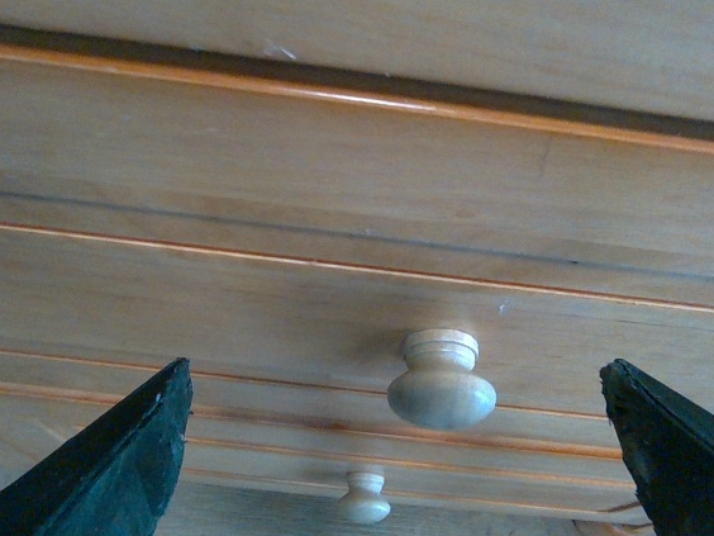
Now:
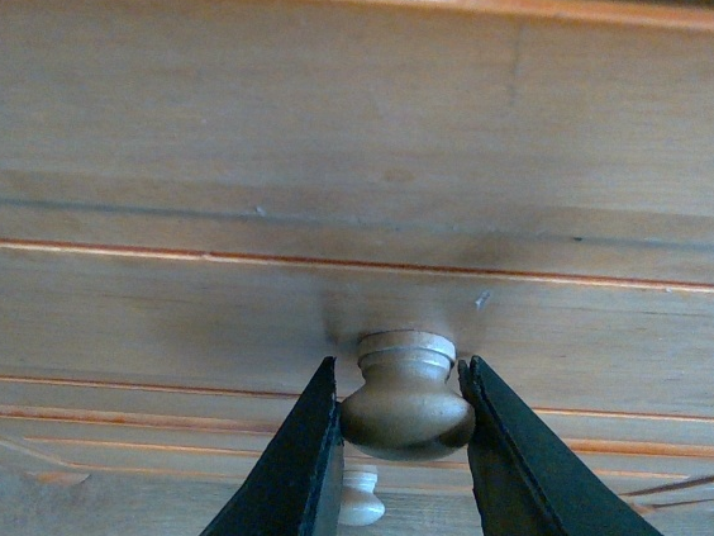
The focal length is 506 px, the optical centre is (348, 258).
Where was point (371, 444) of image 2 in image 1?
[415, 409]
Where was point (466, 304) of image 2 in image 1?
[492, 309]
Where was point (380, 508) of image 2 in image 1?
[387, 508]
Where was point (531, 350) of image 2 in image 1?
[534, 349]
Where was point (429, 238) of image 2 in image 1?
[475, 256]
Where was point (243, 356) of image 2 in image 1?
[313, 344]
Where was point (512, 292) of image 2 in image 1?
[525, 298]
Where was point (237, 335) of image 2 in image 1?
[316, 324]
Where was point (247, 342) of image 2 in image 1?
[321, 331]
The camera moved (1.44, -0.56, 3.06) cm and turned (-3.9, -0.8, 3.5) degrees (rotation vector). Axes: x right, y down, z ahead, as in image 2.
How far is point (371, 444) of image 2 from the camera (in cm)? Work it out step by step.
Same point in image 1: (415, 409)
Lens distortion: small
Without the rotation = (415, 409) rotated by (3.9, 0.8, -3.5) degrees = (429, 368)
Shift in y = 368 - 444 = -76 px
Pixels from centre = 368 - 258 = 110 px
Depth = (focal length * move down - pixels from centre * move ahead) / shift = (506 * (-0.56) - 110 * 3.06) / (-76) = (-283.36 - 336.6) / (-76) = -619.96 / (-76) = 8.2 cm
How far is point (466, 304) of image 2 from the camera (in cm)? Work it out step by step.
Same point in image 1: (492, 309)
Lens distortion: small
Without the rotation = (492, 309) rotated by (3.9, 0.8, -3.5) degrees = (501, 265)
Shift in y = 265 - 304 = -39 px
Pixels from centre = 265 - 258 = 7 px
Depth = (focal length * move down - pixels from centre * move ahead) / shift = (506 * (-0.56) - 7 * 3.06) / (-39) = (-283.36 - 21.42) / (-39) = -304.78 / (-39) = 7.8 cm
